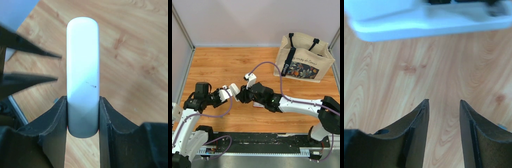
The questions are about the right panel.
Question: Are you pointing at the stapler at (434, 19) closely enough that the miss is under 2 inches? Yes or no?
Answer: No.

